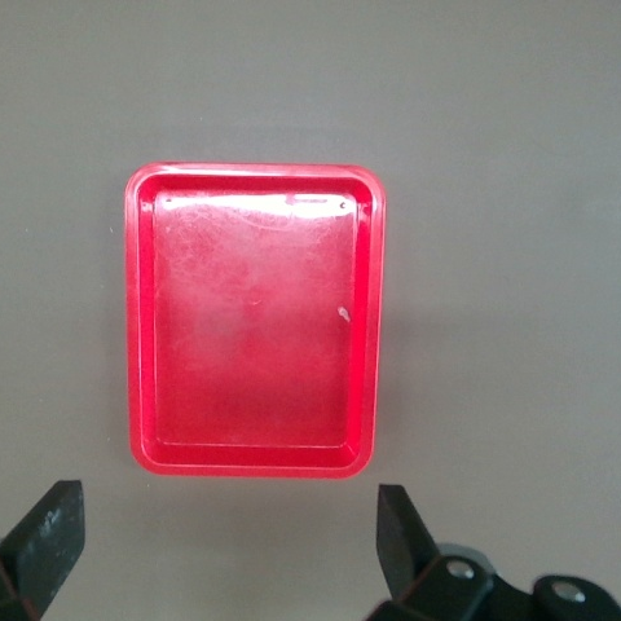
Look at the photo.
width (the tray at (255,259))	0.264 m
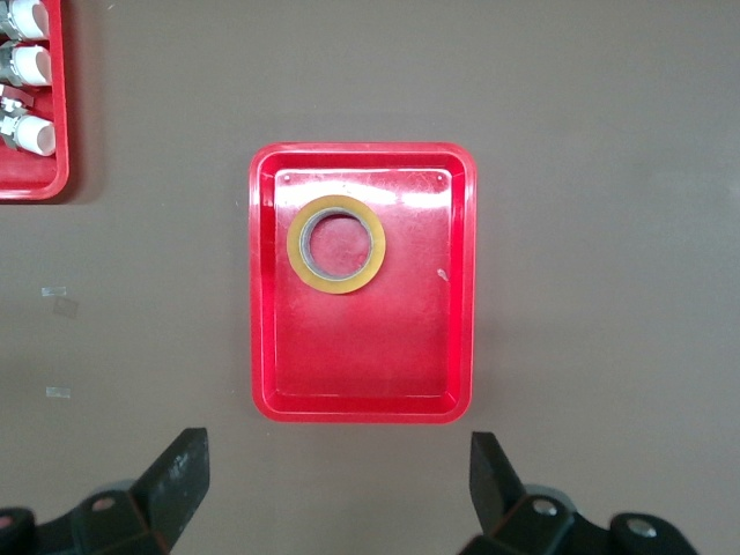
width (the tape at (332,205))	0.111 m
